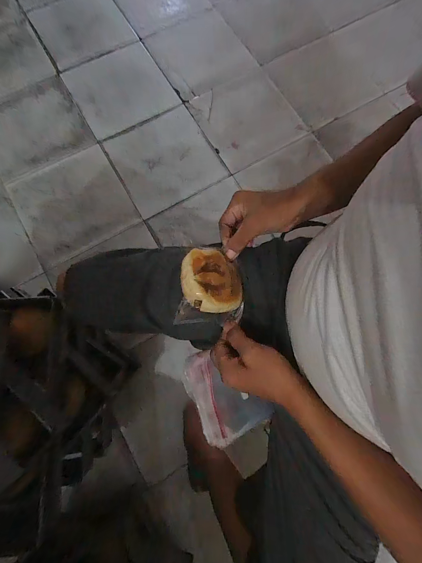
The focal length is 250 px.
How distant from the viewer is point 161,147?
1005mm

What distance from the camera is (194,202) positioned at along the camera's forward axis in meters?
0.984

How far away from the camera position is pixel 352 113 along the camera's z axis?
3.548 ft

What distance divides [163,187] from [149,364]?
0.689m

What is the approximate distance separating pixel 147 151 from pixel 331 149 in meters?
0.772

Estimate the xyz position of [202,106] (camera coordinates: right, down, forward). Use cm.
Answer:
(-3.9, -76.3, 109.0)

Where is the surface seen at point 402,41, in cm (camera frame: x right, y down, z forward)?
(95.8, -119.9, 125.1)

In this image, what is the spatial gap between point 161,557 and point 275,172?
1.279 meters

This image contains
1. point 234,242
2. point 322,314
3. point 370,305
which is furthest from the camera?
point 234,242

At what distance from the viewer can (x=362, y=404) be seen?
23.8 centimetres

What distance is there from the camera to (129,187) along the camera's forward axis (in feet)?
3.260

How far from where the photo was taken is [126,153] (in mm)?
991

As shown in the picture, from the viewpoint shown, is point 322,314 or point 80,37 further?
point 80,37

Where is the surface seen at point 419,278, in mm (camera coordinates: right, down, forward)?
(139, -2, 168)

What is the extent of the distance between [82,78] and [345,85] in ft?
4.329

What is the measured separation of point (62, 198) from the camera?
97.7 cm

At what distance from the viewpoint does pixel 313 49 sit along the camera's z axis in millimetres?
1125

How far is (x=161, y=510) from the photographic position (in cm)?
73.3

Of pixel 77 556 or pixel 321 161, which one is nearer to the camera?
pixel 77 556

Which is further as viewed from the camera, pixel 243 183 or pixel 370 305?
pixel 243 183

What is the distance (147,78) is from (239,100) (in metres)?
0.521

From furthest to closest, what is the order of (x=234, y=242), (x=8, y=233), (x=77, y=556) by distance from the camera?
(x=8, y=233)
(x=77, y=556)
(x=234, y=242)

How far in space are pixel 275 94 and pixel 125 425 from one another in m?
1.517
